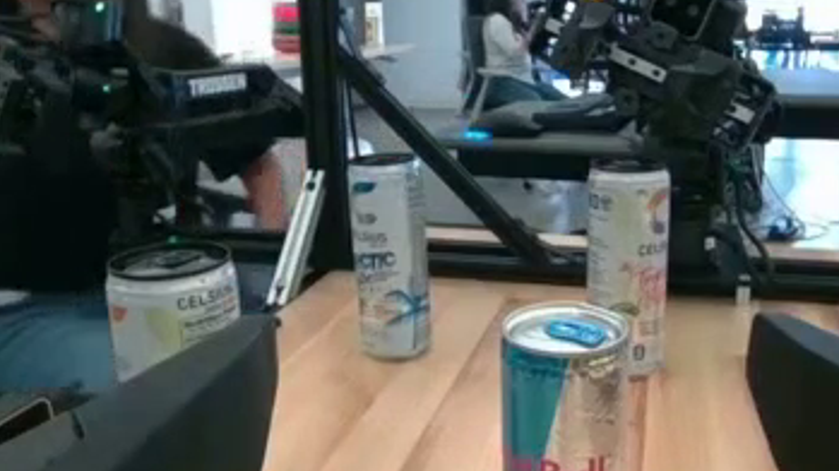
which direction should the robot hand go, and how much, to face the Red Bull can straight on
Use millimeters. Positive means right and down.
+35, +151

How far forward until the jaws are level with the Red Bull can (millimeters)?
161

